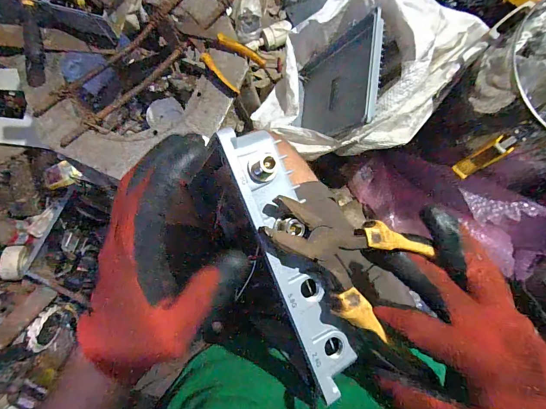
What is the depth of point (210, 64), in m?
0.521
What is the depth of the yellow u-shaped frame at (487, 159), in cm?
53.8
